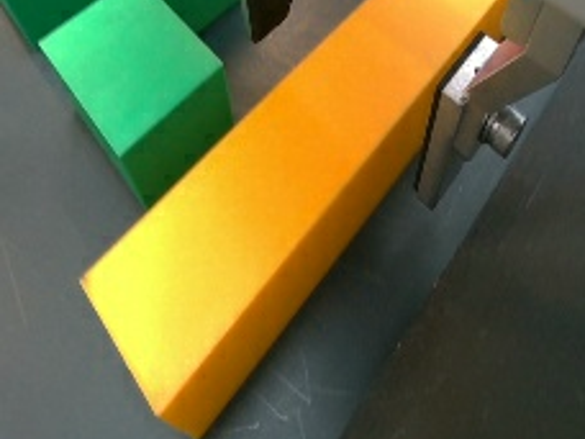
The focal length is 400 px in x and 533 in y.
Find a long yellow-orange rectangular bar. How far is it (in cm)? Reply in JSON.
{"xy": [198, 288], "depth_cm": 10.6}
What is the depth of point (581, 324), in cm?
9.3
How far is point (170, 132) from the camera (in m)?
0.145
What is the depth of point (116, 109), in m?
0.141
